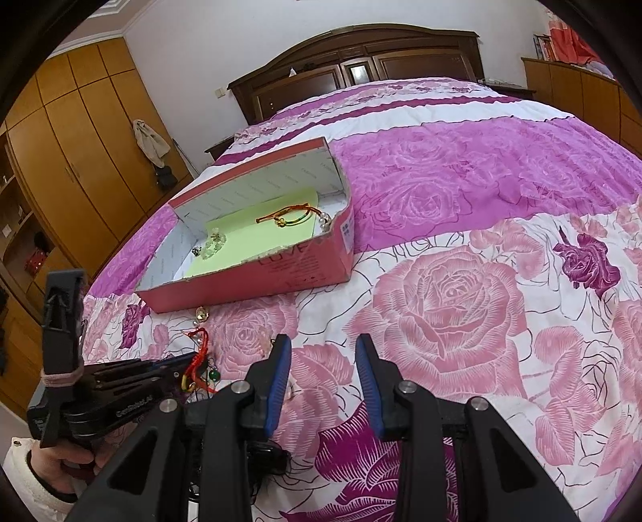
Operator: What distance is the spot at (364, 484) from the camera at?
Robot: 0.092 m
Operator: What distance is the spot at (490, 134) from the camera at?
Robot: 0.320 m
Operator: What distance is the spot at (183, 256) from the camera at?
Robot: 0.354 m
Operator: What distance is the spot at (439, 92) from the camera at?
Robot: 0.814 m
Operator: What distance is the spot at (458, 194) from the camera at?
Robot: 0.226 m
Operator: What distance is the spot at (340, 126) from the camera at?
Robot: 0.641 m
